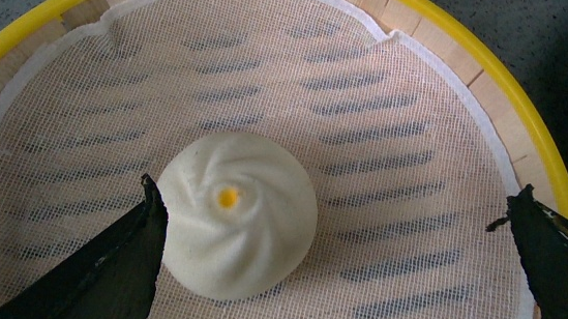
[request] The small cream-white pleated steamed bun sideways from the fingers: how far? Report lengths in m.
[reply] 0.027 meters to the left
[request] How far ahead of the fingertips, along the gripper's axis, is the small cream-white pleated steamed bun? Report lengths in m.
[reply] 0.020 meters
